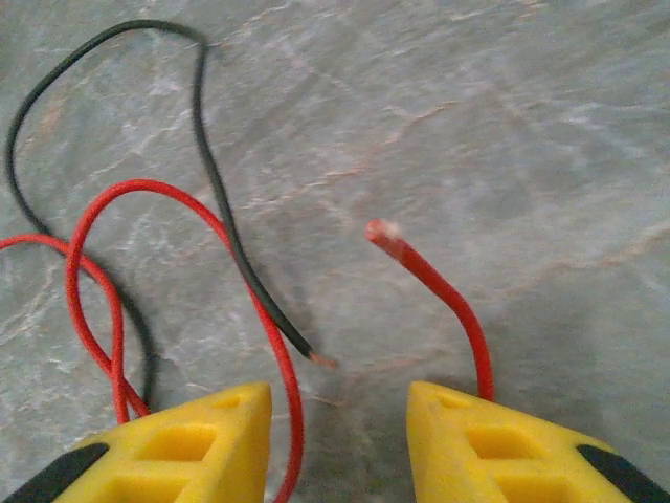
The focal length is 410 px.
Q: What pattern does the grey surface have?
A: Marble-like veins and mottling
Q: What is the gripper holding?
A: Nothing seen between its fingers
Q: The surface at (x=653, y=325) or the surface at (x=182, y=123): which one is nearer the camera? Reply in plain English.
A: That would be the surface at (x=653, y=325).
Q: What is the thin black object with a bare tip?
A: It is a black insulated wire with its end stripped.
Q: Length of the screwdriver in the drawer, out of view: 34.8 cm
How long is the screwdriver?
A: 34.8 cm
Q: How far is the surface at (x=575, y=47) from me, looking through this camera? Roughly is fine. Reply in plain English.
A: Looks like 100 mm.
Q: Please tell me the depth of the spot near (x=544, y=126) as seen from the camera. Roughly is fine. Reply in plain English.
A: I'd estimate 99 mm.
